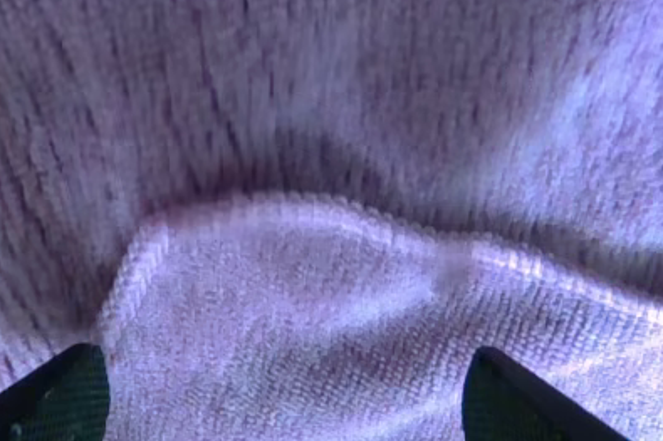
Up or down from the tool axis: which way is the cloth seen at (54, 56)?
up

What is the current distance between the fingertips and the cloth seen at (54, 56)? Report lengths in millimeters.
63 millimeters

